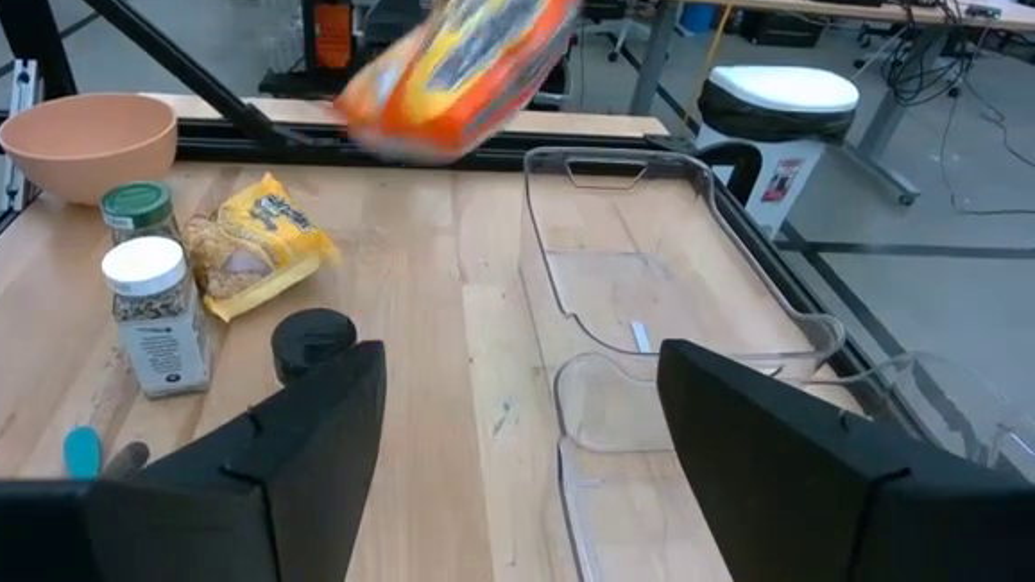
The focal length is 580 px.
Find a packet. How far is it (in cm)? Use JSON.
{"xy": [466, 49], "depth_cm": 28.2}
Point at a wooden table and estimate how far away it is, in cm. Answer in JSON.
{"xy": [427, 296], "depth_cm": 50.6}
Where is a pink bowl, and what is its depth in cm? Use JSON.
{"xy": [86, 138], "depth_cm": 58.3}
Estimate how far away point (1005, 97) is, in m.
3.673
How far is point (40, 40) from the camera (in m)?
0.570
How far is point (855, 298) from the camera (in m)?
1.956
